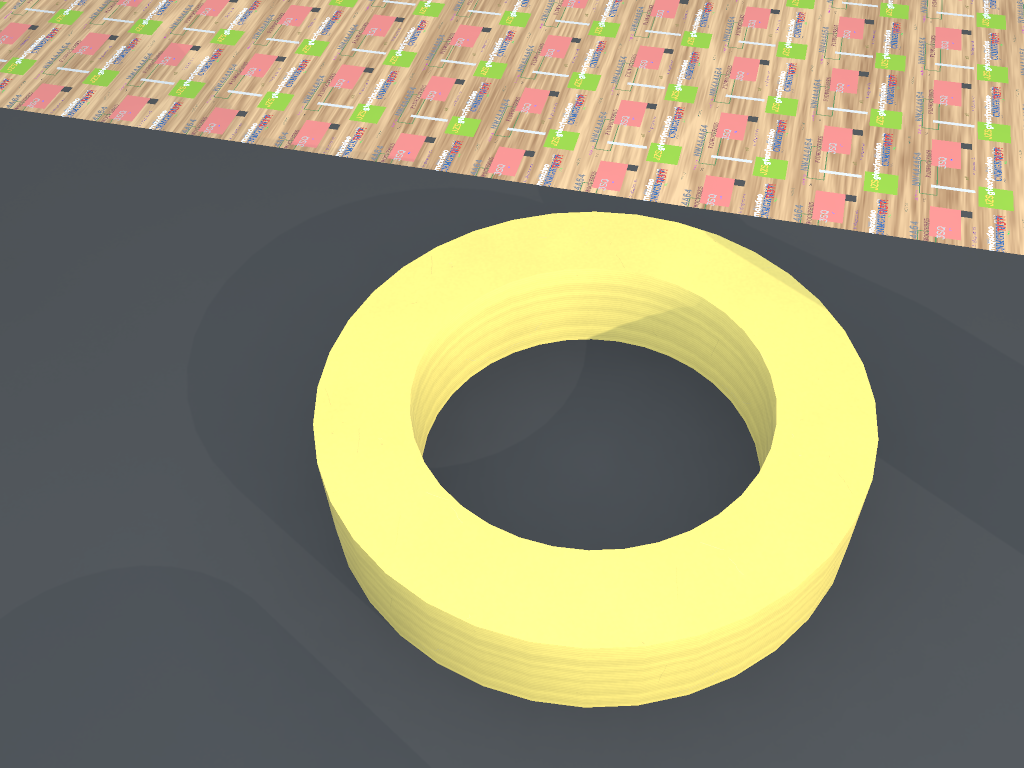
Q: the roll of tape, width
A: 0.112m.
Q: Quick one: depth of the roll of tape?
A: 0.196m.
